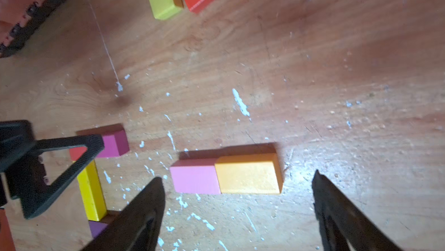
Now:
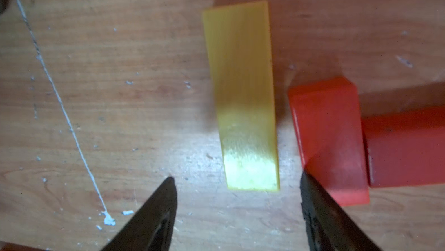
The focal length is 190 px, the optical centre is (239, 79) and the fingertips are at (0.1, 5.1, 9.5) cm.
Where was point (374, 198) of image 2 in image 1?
[231, 0]
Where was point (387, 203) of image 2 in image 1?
[239, 0]
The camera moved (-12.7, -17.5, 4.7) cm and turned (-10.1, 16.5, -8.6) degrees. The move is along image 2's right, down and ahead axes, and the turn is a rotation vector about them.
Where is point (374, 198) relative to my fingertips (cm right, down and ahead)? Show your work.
Same point in image 1: (231, 0)
Lens distortion: small
With the camera's turn undone = (231, 0) rotated by (10.1, -16.5, 8.6) degrees = (187, -53)
Disparity in y = -53 - 198 = -251 px
Pixels from centre = -53 - 79 = -132 px
Depth = (focal length * move down - pixels from centre * move ahead) / disparity = (190 * (-17.5) - (-132) * 4.7) / (-251) = (-3325 - (-620.4)) / (-251) = -2704.6 / (-251) = 10.8 cm
Right of the camera ~ 7.7 cm
Down from the camera ~ 6.3 cm
Offset = (right, down, depth) - fingertips = (7.7, 6.3, 10.8) - (0.1, 5.1, 9.5) = (7.6, 1.2, 1.3) cm
Between the fingers? no
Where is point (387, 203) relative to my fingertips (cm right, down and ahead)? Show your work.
Same point in image 1: (239, 0)
Lens distortion: small
With the camera's turn undone = (239, 0) rotated by (10.1, -16.5, 8.6) degrees = (197, -50)
Disparity in y = -50 - 203 = -253 px
Pixels from centre = -50 - 79 = -129 px
Depth = (focal length * move down - pixels from centre * move ahead) / disparity = (190 * (-17.5) - (-129) * 4.7) / (-253) = (-3325 - (-606.3)) / (-253) = -2718.7 / (-253) = 10.7 cm
Right of the camera ~ 8.4 cm
Down from the camera ~ 6.5 cm
Offset = (right, down, depth) - fingertips = (8.4, 6.5, 10.7) - (0.1, 5.1, 9.5) = (8.3, 1.4, 1.2) cm
Between the fingers? no
